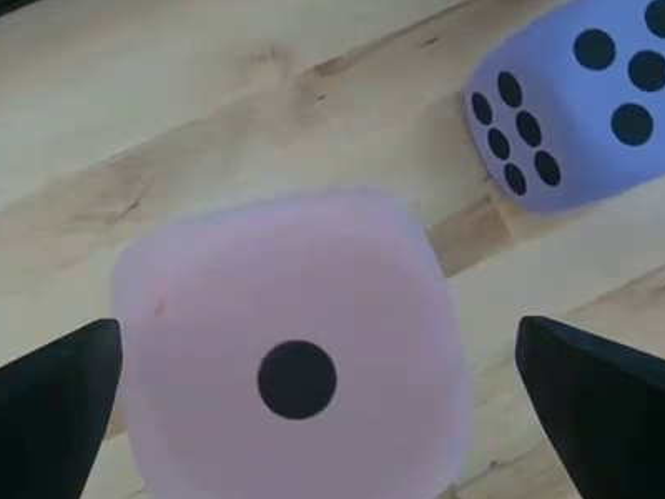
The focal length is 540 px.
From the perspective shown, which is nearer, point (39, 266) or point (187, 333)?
point (187, 333)

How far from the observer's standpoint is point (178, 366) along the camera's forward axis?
11.4 cm

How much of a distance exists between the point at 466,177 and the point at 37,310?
0.234 m

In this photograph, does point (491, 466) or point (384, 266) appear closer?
point (384, 266)

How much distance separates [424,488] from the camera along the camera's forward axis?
12.1 centimetres

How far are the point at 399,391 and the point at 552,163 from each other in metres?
0.158

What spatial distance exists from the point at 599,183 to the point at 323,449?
0.557ft

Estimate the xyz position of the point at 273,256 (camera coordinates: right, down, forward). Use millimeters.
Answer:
(-13, 2, 117)

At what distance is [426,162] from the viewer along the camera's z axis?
0.292m

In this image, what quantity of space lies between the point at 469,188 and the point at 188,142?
150mm

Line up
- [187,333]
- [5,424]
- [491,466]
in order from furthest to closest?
[491,466]
[187,333]
[5,424]

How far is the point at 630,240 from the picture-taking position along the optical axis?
1.001ft

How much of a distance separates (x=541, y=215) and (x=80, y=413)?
0.875 feet

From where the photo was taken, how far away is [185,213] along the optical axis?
27.3cm

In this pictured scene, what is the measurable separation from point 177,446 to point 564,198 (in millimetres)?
200

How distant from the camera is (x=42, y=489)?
0.073 meters

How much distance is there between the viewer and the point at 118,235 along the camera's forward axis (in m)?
0.268

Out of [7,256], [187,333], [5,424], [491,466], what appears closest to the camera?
[5,424]

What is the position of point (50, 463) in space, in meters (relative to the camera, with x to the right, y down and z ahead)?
(-0.041, 0.031, 0.075)

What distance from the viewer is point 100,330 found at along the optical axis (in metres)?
0.092

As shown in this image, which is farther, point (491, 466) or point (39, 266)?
point (491, 466)

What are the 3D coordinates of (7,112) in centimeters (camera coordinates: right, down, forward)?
(-16.9, -7.1, 26.2)

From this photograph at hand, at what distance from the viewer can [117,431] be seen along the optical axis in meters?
0.264
